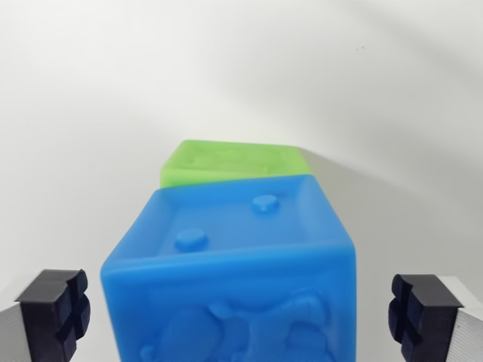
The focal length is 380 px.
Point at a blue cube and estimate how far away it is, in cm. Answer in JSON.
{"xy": [229, 271], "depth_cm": 8.3}
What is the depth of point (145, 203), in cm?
18.3
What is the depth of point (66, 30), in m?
0.162
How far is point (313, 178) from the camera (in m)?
0.129
